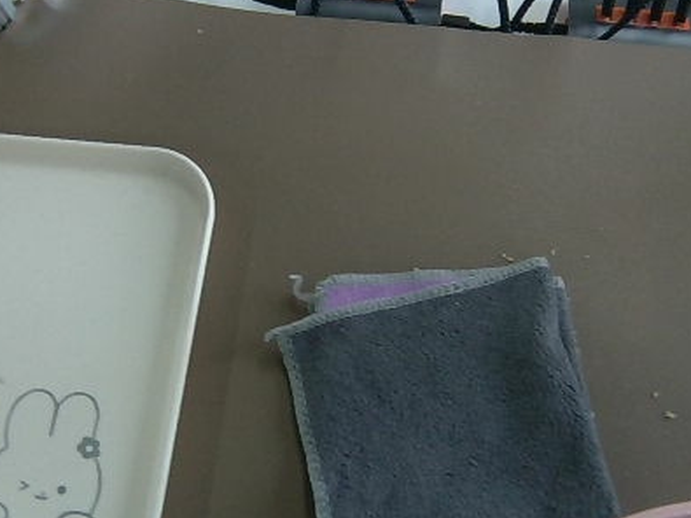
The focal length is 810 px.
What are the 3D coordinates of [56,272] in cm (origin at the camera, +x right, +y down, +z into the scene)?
(-14.0, 0.6, 39.1)

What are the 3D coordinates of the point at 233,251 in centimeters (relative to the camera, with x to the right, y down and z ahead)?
(-5.4, -0.4, 39.1)

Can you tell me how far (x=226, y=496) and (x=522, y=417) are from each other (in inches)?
5.20

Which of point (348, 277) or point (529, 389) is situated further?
point (348, 277)

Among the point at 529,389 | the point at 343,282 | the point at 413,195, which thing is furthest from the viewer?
the point at 413,195

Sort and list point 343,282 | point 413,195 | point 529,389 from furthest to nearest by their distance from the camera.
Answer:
point 413,195, point 343,282, point 529,389

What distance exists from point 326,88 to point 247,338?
0.138 meters

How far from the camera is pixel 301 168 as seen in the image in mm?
405

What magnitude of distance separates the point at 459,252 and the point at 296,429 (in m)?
0.113

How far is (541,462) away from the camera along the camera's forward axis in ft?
1.104

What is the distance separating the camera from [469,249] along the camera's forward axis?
1.265ft

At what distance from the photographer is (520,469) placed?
33.8 cm

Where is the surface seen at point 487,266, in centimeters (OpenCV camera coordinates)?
(6.7, 0.4, 38.2)

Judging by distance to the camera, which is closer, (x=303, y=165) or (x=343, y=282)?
(x=343, y=282)

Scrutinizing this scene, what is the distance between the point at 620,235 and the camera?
0.384 m

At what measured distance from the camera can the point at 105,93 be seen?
1.399 feet

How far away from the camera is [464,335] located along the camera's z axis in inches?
14.24

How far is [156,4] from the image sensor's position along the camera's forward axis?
0.441 metres

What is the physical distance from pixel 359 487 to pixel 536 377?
8.9cm

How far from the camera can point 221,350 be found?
0.374 metres

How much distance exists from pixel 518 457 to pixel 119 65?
284mm

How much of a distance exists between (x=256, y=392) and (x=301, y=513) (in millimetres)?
57
